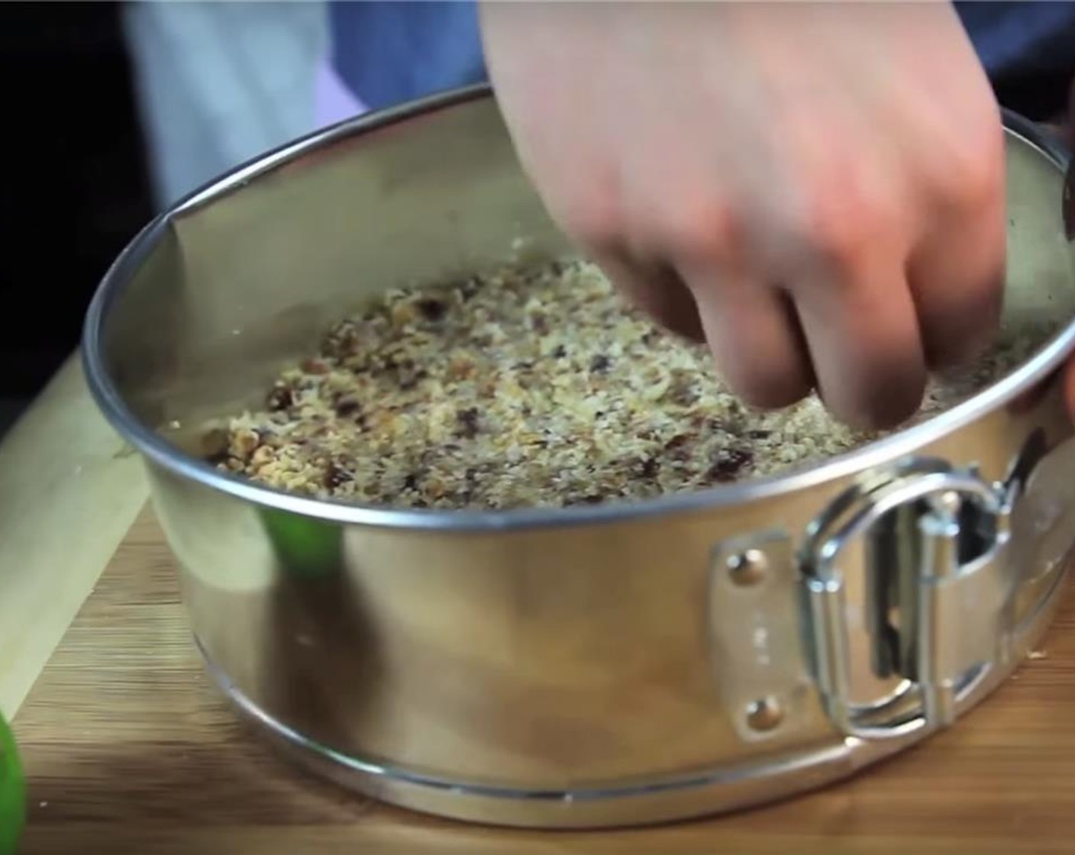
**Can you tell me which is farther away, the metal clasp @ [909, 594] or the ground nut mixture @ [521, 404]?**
The ground nut mixture is the farther one.

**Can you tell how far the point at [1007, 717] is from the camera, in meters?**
0.459 m, roughly.

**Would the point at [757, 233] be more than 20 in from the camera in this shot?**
nope

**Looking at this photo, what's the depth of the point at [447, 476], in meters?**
Looks like 0.525 m.

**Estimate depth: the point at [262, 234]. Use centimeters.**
56.9 cm.

